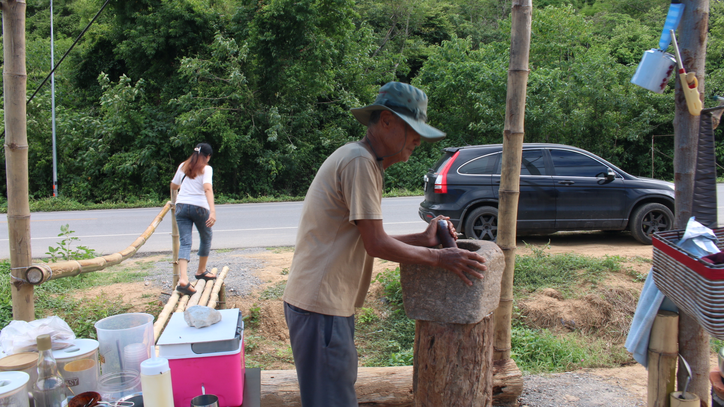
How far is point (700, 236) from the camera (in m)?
1.77
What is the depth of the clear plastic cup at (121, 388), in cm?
176.1
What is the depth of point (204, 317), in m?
1.98
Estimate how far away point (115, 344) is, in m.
1.85
